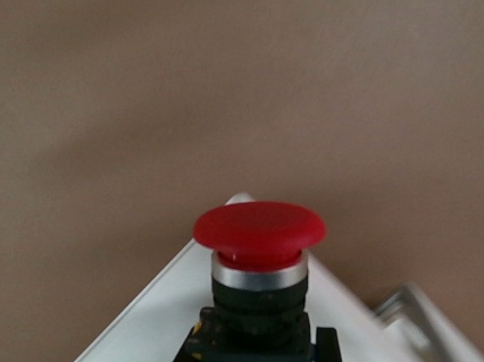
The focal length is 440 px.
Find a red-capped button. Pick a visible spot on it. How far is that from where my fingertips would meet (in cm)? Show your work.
Where the fingertips would meet: at (265, 354), depth: about 16.4 cm
Red-capped button: at (260, 235), depth: about 13.0 cm
Forward = object depth - fingertip depth = 13.0 - 16.4 = -3.4 cm
Right of the fingertips: about 0.1 cm
Down from the fingertips: about -4.8 cm
Straight-line distance = sqrt(forward^2 + right^2 + down^2) = sqrt((-3.4)^2 + 0.1^2 + (-4.8)^2) = 5.9 cm
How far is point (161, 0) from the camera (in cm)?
36.9
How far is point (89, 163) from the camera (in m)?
0.40
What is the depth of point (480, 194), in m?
0.38
